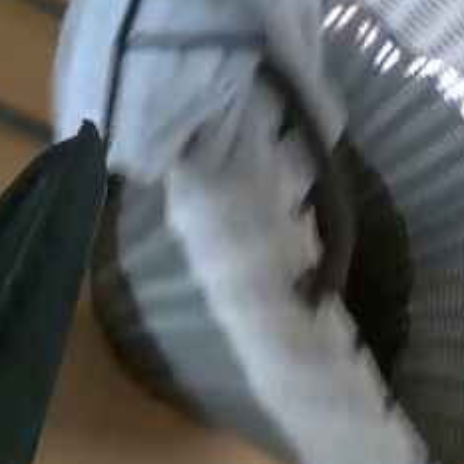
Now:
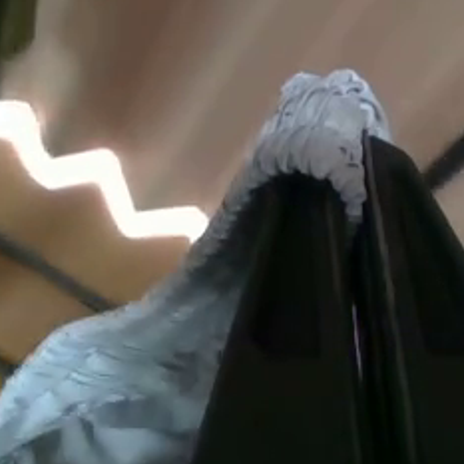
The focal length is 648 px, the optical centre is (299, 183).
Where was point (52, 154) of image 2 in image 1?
out of view
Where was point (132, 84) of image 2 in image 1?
out of view
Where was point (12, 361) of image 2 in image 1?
out of view
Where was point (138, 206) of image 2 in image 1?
out of view
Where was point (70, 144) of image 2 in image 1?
out of view
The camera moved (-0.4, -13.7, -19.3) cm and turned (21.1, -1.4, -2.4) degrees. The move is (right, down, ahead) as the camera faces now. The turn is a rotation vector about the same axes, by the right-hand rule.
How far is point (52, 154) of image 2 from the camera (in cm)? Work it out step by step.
In image 1: out of view, so can't triangulate
Depth by eye ~ 106.2 cm
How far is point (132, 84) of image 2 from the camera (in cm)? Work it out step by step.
In image 1: out of view, so can't triangulate
Depth by eye ~ 96.7 cm
